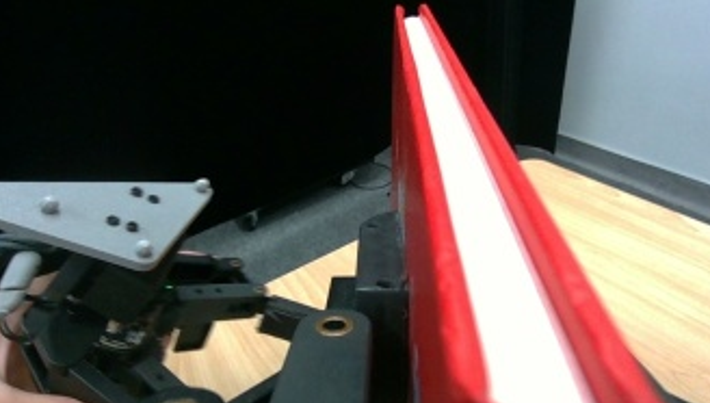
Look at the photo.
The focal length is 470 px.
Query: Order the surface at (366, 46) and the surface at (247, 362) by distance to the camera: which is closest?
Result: The surface at (247, 362)
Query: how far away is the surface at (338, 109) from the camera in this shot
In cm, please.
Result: 154.4cm
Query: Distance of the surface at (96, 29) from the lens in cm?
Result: 109.6cm
